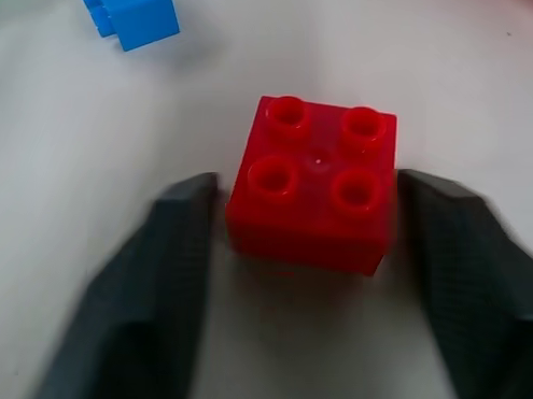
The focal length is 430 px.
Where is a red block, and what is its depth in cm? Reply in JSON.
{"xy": [311, 200], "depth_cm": 8.3}
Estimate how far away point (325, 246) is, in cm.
8.5
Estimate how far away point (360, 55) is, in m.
0.133
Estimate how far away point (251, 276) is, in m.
0.090
